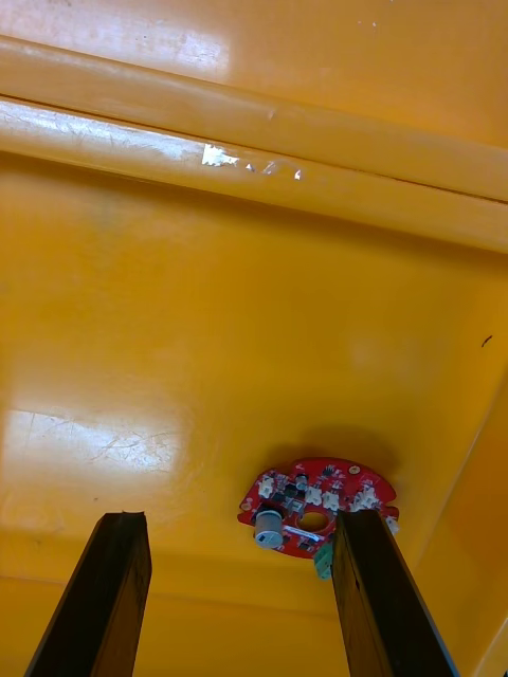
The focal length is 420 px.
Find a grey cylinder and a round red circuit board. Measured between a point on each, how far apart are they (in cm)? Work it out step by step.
Grey cylinder: at (269, 527), depth: about 23.7 cm
Round red circuit board: at (309, 501), depth: about 23.7 cm
Offset in the image plane: about 2.7 cm
Depth offset = 23.7 - 23.7 = 0.0 cm
Total distance = sqrt(offset in the image plane^2 + depth offset^2) = sqrt(2.7^2 + 0.0^2) = 2.7 cm
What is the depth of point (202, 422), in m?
0.235
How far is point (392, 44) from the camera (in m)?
0.173
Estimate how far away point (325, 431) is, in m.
0.238
